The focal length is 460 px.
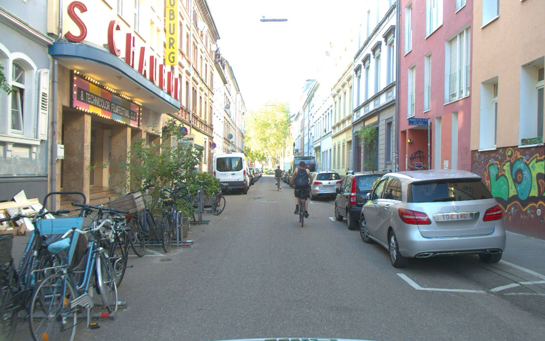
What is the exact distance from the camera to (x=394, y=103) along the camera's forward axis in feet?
72.7

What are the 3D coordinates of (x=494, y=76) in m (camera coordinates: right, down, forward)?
(5.76, -2.29, 12.12)

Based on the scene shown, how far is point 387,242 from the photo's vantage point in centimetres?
852

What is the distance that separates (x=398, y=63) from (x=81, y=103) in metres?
14.1

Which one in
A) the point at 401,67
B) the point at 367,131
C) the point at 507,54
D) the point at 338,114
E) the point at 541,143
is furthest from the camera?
the point at 338,114

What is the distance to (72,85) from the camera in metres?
13.1

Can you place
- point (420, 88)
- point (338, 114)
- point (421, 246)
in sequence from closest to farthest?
point (421, 246)
point (420, 88)
point (338, 114)

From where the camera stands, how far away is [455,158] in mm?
15183

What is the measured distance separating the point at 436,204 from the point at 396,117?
1482 cm

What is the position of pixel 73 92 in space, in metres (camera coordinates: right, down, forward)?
(-5.92, -2.09, 13.31)

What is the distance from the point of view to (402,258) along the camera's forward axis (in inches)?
300

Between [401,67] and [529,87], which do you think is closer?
[529,87]

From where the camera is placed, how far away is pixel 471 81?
13.7m

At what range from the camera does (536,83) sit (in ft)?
35.3

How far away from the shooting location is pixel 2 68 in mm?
8537

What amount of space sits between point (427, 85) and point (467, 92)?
11.7 feet

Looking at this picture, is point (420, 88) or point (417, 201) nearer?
point (417, 201)

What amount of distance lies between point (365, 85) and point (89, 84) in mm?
19069

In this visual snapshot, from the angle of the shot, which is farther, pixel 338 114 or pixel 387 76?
pixel 338 114

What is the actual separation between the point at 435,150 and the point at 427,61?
3.58m

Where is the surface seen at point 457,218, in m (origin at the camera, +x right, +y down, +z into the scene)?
(2.70, 0.72, 6.85)

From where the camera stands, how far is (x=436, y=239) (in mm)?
7077

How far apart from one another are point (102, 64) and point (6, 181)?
4.32 meters
